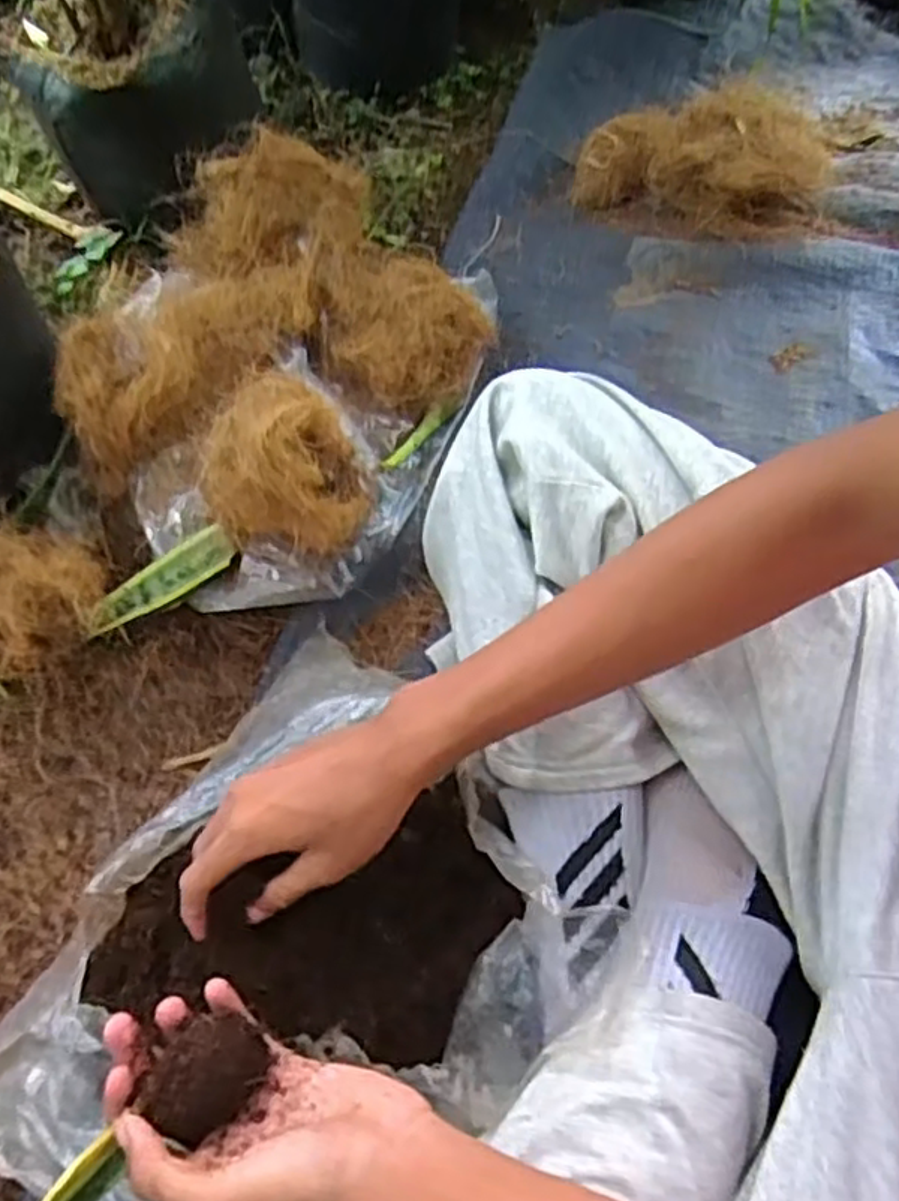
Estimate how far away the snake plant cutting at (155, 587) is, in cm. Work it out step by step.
Edges: (90, 633), (230, 538)
Real size: about 12.4 cm
Size in pixels = sqrt((230 - 90)^2 + (633 - 538)^2) = 169 px
Focal length: about 880 px
Depth = focal length * real size / size in pixels = 880 * 12.4 / 169 = 64.6 cm
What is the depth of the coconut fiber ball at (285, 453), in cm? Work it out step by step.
Edges: (285, 370), (285, 551)
Real size: about 13.0 cm
Size in pixels = 551 - 370 = 181 px
Depth = focal length * real size / size in pixels = 880 * 13.0 / 181 = 63.2 cm
